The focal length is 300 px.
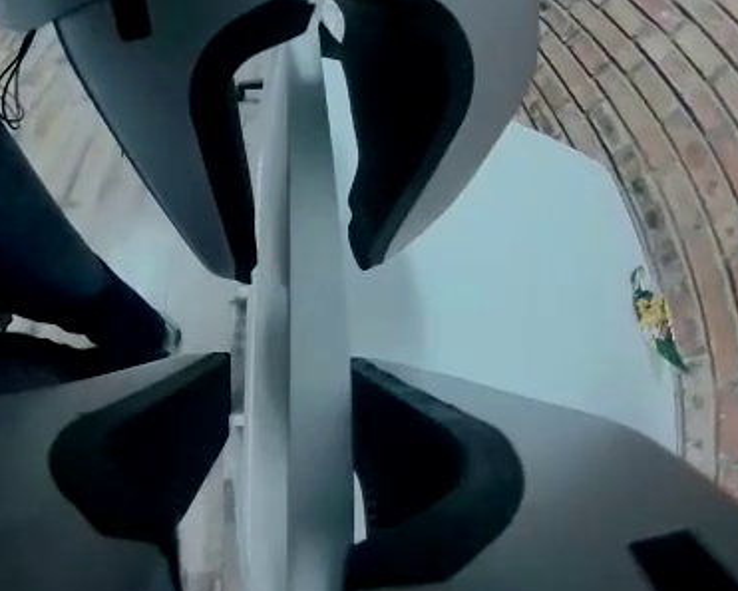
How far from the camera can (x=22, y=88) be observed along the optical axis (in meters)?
0.481

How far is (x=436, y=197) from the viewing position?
11.1 cm

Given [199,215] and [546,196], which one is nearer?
[199,215]

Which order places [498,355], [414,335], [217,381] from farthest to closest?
[498,355]
[414,335]
[217,381]

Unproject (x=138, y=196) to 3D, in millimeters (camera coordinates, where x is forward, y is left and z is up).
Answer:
(709, 694, 277)

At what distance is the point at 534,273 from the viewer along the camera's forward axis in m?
0.290

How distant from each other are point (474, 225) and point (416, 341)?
0.397ft

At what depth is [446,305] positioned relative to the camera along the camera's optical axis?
233mm

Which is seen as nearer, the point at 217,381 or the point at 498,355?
the point at 217,381

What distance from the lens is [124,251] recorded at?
2.216 ft

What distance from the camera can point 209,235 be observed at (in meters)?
0.096

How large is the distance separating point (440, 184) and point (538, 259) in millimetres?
239

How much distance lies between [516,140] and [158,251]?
0.881 metres

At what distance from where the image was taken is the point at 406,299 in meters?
0.219

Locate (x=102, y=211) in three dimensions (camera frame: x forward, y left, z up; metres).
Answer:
(0.648, 0.778, 0.212)

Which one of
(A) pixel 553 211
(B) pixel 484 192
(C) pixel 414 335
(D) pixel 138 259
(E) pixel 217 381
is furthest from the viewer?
(D) pixel 138 259

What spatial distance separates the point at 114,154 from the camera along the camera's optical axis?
2.222 ft

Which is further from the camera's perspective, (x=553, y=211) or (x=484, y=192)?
(x=553, y=211)

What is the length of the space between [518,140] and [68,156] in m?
1.201

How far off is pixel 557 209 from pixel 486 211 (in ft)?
0.462

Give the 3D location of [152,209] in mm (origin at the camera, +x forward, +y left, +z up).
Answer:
(727, 642, 234)

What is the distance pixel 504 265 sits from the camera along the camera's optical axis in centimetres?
27.2

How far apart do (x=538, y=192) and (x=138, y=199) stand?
0.979 meters
